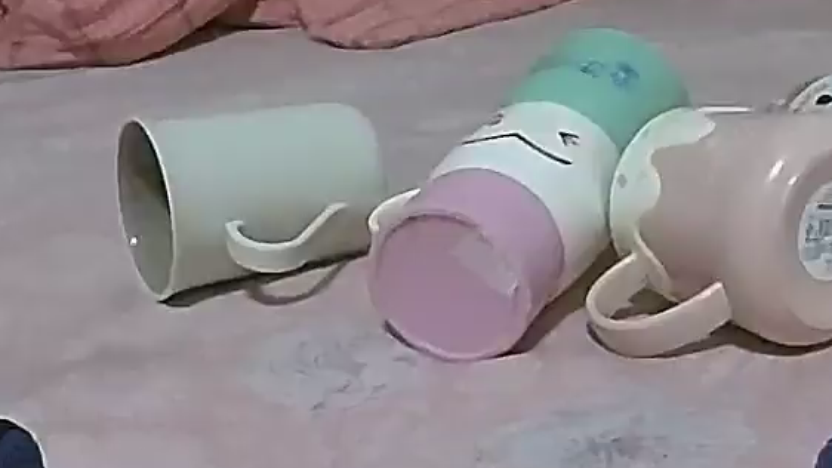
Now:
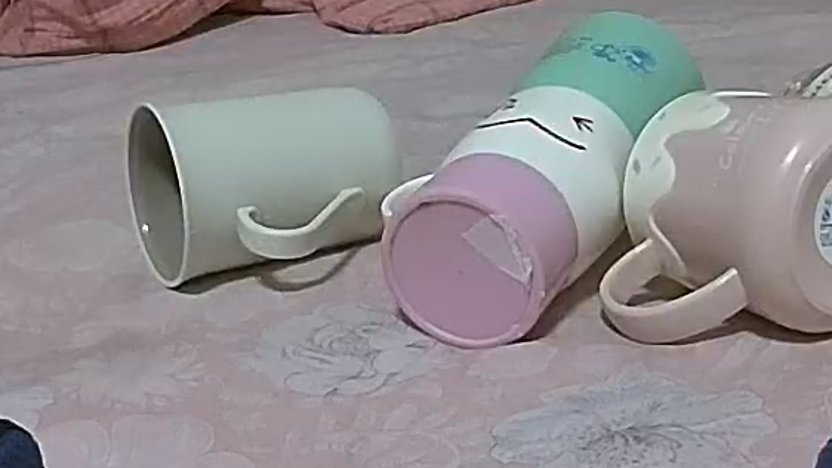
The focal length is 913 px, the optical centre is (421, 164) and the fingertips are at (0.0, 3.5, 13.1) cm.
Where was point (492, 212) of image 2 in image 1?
[479, 227]
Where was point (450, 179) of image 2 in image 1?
[437, 194]
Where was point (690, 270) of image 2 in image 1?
[675, 284]
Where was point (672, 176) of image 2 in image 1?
[658, 191]
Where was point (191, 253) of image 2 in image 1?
[180, 268]
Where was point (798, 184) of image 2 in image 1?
[782, 199]
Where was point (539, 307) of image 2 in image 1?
[525, 321]
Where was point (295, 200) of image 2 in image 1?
[283, 215]
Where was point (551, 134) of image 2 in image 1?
[537, 149]
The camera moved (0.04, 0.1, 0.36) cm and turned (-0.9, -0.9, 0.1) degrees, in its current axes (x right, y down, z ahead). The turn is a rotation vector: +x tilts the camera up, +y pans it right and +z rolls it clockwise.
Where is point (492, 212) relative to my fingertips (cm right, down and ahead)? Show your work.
Same point in image 1: (479, 227)
Lens distortion: small
Corrected for the turn = (479, 227) rotated by (0.9, 0.9, -0.1) degrees = (493, 213)
Shift in x = 493 - 492 = 1 px, too small to triangulate
Depth by eye ≈ 31.1 cm
Right of the camera = (x - centre x) × depth / focal length = (492 - 421) × 31.1 / 913 = 2.4 cm
Down from the camera = (y - centre y) × depth / focal length = (212 - 164) × 31.1 / 913 = 1.6 cm
From the fingertips = (right, down, depth) - fingertips = (2.4, 1.6, 31.1) - (0.0, 3.5, 13.1) = (2.4, -1.9, 18.0) cm
Is that point where the fingertips would close? no
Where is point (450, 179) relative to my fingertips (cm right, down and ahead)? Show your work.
Same point in image 1: (437, 194)
Lens distortion: small
Corrected for the turn = (437, 194) rotated by (0.9, 0.9, -0.1) degrees = (451, 180)
Shift in x = 451 - 450 = 1 px, too small to triangulate
Depth by eye ≈ 32.5 cm
Right of the camera = (x - centre x) × depth / focal length = (450 - 421) × 32.5 / 913 = 1.0 cm
Down from the camera = (y - centre y) × depth / focal length = (179 - 164) × 32.5 / 913 = 0.5 cm
From the fingertips = (right, down, depth) - fingertips = (1.0, 0.5, 32.5) - (0.0, 3.5, 13.1) = (1.0, -3.0, 19.4) cm
Is that point where the fingertips would close? no
